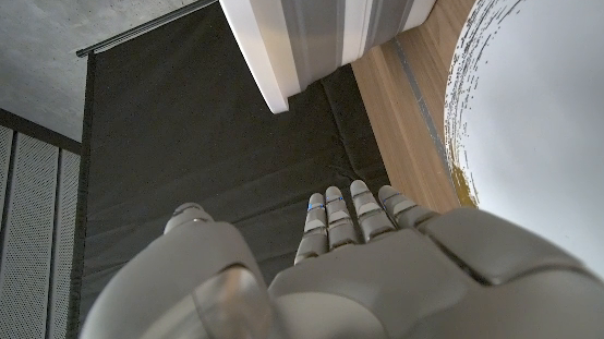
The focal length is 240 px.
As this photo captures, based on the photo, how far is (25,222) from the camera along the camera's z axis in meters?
1.146

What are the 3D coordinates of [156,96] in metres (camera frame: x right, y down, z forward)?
(-0.466, -0.214, 0.808)

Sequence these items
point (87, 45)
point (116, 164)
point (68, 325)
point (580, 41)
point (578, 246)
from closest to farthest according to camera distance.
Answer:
point (580, 41), point (578, 246), point (68, 325), point (116, 164), point (87, 45)

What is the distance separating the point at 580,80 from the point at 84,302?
0.922 metres

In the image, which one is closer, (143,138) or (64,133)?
(143,138)

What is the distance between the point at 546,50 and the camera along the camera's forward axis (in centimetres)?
15.9

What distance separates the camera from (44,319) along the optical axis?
1.093 m

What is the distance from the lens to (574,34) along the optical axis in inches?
5.60

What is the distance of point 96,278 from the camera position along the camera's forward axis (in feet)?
2.054

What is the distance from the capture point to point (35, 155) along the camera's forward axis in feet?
4.172

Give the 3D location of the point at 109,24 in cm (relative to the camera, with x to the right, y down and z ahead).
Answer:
(-73.8, -51.0, 98.8)

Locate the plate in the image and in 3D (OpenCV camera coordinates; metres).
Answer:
(558, 134), at (0.177, -0.022, 0.163)

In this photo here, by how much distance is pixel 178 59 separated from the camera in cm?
84.9

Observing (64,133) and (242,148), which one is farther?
(64,133)

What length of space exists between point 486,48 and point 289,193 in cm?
46.9

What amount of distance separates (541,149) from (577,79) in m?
0.051

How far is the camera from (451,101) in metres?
0.255

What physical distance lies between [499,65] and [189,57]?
34.64 inches
